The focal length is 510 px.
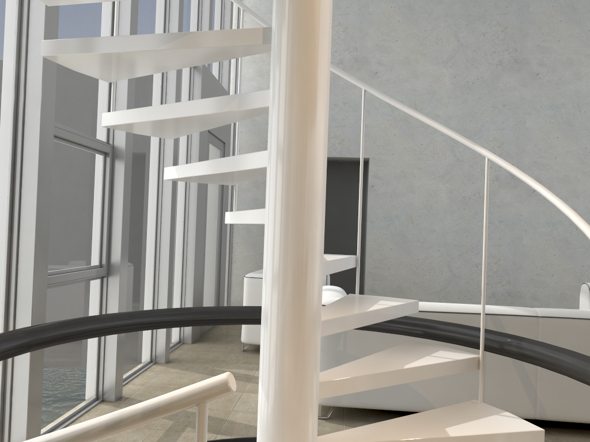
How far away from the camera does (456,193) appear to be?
6.61 m

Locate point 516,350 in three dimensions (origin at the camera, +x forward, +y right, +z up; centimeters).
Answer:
(214, 93, -54)

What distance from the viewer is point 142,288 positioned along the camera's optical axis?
3887 mm

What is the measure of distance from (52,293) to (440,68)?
18.4 feet

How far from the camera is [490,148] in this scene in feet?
21.6

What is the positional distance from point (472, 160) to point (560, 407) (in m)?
4.22

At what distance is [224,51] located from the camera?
5.88 feet

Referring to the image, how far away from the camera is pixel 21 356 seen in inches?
90.9

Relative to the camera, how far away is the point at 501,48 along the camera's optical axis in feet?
21.6

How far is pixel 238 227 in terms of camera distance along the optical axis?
22.5 feet

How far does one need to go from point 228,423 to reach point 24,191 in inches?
65.3

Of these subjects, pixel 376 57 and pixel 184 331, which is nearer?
pixel 184 331

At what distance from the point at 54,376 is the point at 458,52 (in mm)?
6015

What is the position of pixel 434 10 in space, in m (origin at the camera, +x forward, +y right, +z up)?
(6.69, 1.82, 2.76)

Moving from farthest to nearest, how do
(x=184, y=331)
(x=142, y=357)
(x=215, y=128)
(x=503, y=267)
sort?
(x=503, y=267), (x=215, y=128), (x=184, y=331), (x=142, y=357)

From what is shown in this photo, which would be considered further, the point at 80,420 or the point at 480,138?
the point at 480,138

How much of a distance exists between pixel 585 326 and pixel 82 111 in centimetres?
311

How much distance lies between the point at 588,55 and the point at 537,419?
212 inches

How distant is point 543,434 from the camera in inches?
76.0

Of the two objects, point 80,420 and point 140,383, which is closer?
point 80,420

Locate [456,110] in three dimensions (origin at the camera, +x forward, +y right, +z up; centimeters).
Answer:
(663, 209, 143)

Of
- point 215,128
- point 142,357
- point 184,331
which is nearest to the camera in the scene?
point 142,357

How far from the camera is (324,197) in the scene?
5.48 feet
